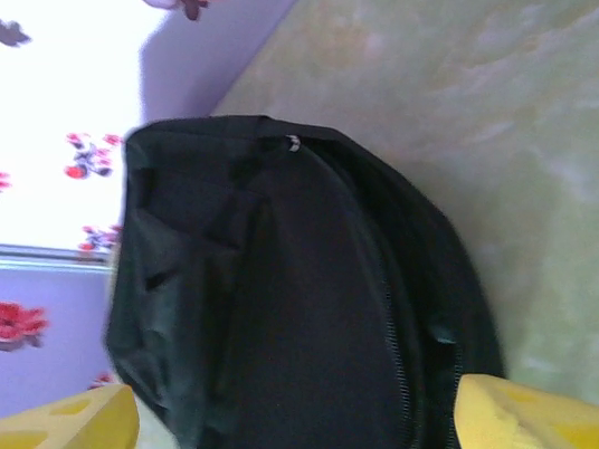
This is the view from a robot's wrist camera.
### Depth reading at the spot at pixel (210, 333)? Round it. Don't use digits.
thirty-three centimetres

### Depth estimate for the spot at pixel (372, 390), please. Round it. Don't use digits.
twenty-two centimetres

### Find the depth of the spot at pixel (368, 431). Round it. Don't use digits.
twenty-one centimetres

### Estimate the camera's range to the spot at pixel (37, 141). Round it. Don't use digits.
fifty-five centimetres

### I want to know how far the spot at pixel (106, 61) is from the camera. Round it. Don't use digits.
forty-seven centimetres

